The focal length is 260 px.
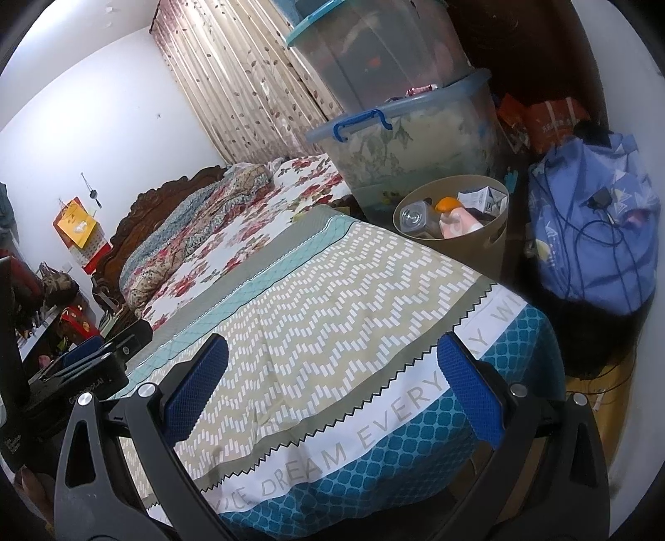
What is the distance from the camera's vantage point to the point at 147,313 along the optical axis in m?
1.07

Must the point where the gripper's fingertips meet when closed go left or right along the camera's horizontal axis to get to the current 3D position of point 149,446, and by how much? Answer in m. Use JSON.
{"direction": "left", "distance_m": 0.048}

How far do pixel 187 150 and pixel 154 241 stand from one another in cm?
105.5

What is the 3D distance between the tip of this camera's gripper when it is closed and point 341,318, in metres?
0.18

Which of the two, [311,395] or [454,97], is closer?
[311,395]

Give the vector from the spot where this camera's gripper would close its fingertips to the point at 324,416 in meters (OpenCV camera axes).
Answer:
(-0.008, 0.099, 0.077)

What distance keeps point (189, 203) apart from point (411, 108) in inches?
84.61

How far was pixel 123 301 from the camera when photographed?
1729 millimetres

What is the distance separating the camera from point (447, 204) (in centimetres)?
38.5

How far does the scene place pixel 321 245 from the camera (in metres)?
0.50

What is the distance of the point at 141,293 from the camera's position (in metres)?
1.22

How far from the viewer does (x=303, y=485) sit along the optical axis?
0.15 m

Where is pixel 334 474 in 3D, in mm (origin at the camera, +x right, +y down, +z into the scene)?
(2, 164, 155)

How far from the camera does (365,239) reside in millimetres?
423

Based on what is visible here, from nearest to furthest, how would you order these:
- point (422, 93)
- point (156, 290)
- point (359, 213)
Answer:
point (422, 93), point (359, 213), point (156, 290)

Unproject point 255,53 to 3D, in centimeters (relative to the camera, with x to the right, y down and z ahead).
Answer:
(-50.2, -139.6, 118.2)

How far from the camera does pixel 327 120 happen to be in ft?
4.48

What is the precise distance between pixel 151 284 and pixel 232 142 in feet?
5.02

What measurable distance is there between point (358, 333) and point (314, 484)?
0.17 m

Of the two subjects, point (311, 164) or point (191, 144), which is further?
point (191, 144)

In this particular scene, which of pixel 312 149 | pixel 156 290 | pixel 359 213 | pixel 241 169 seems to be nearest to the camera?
pixel 359 213

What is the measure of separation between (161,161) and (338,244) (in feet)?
8.16

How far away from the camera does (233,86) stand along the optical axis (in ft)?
4.97

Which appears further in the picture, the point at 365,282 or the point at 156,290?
the point at 156,290

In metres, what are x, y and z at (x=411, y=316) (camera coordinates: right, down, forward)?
(0.083, 0.051, 0.258)

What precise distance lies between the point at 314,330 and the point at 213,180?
2.53m

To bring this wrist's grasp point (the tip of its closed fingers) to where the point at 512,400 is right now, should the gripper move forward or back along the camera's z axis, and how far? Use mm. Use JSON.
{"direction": "back", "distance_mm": 73}
